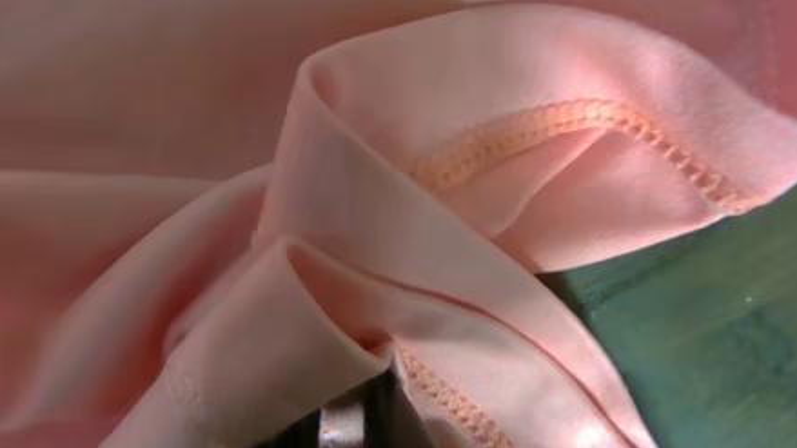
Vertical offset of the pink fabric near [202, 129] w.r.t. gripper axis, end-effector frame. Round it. 0.04 metres up.
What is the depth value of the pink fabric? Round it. 0.09 metres.
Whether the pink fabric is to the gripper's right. No.
